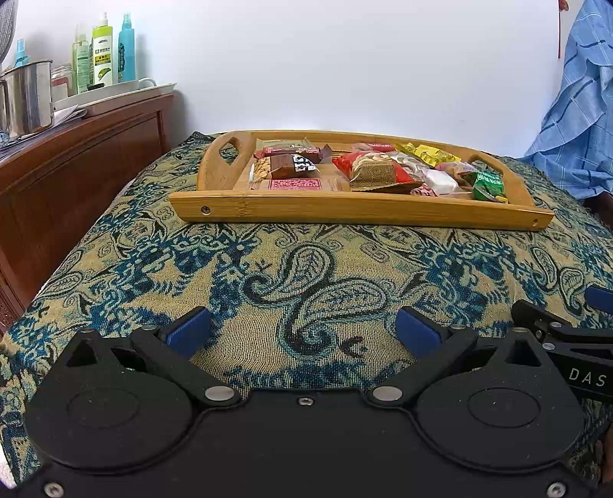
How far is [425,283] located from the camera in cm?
17.3

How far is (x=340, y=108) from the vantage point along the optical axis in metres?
0.586

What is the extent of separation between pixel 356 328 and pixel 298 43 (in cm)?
59.0

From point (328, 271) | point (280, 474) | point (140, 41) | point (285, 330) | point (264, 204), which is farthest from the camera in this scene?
point (140, 41)

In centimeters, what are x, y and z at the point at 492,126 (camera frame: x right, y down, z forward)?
(49.0, -30.3, 59.0)

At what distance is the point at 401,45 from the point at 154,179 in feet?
1.855

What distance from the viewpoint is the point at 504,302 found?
159mm

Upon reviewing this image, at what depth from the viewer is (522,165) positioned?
50.9 cm

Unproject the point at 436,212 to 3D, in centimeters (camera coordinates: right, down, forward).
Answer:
(10.9, -2.4, 22.1)

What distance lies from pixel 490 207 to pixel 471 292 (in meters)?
0.097

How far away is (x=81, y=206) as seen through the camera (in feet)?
0.904

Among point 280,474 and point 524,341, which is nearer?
point 280,474

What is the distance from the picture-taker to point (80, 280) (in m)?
0.174

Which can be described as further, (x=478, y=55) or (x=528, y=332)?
(x=478, y=55)

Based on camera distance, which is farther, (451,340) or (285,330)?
(285,330)

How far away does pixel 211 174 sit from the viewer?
0.245 metres

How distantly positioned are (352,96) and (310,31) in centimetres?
17.5

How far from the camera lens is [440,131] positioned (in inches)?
23.91

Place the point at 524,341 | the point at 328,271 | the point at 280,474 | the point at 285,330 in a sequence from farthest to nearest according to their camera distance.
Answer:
the point at 328,271 > the point at 285,330 > the point at 524,341 > the point at 280,474

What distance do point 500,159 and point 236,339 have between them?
2.182ft

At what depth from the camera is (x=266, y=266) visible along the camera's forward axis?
0.185 metres

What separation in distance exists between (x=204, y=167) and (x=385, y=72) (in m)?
0.503

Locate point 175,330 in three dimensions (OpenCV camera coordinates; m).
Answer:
(-0.050, 0.034, 0.099)
